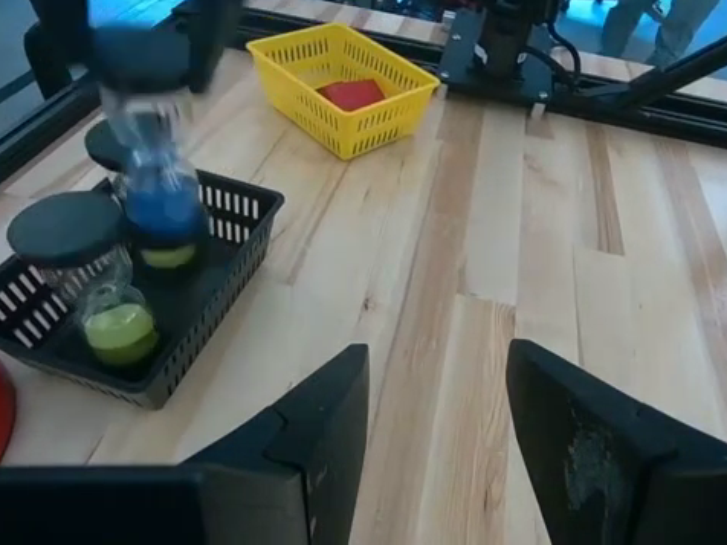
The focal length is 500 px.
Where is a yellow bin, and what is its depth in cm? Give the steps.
Location: (312, 57)
Opposite edges: (258, 40), (412, 132)
Size in the image = sqrt((412 - 258)**2 + (132 - 40)**2) = 179 px
Actual size ~ 17.1 cm
Distance from the camera = focal length * actual size / size in the image = 500 * 17.1 / 179 = 47.8 cm
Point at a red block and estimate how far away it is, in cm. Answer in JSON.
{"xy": [353, 95], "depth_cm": 47.4}
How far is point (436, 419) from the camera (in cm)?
28.7
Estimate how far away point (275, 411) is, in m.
0.072
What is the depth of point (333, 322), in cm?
32.6
